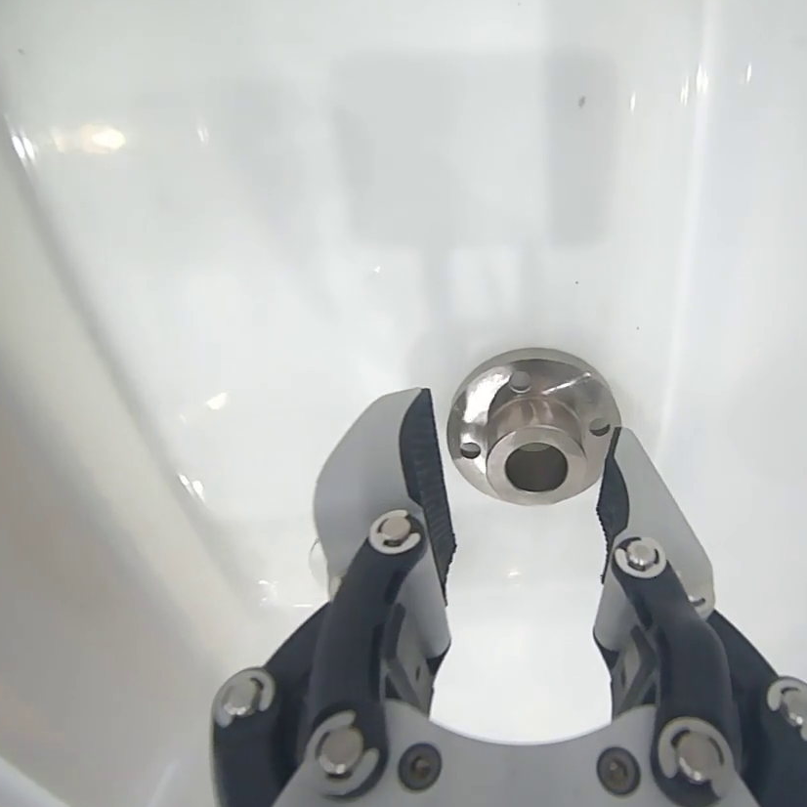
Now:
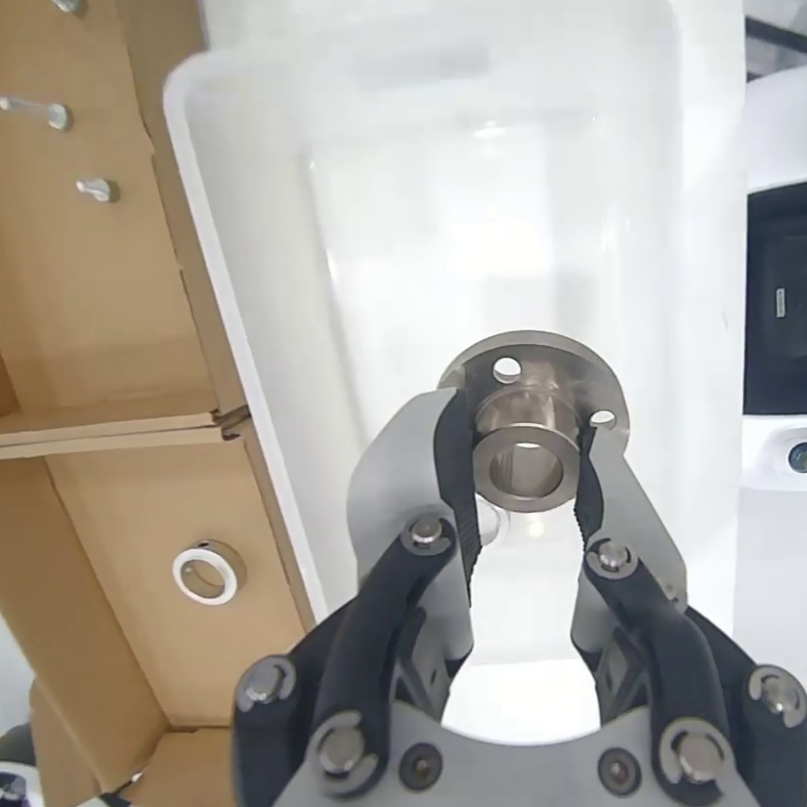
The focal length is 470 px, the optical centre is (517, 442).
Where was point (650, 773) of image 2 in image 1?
on the gripper
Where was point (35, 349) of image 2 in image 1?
out of view
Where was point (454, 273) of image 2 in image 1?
[280, 19]
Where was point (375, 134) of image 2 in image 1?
out of view
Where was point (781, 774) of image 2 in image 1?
on the gripper
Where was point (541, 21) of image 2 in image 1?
out of view
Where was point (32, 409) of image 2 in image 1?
out of view
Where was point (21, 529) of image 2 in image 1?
out of view
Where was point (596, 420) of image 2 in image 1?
moved
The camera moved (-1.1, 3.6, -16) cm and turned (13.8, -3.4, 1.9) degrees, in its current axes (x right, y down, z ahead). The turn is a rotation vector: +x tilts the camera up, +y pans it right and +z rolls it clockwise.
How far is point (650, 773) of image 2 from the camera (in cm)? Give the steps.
Match in image 1: it moves with the camera, so can't triangulate
Depth ~ 5.9 cm
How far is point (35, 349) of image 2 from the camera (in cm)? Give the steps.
Match in image 1: out of view, so can't triangulate
Depth ~ 30.2 cm
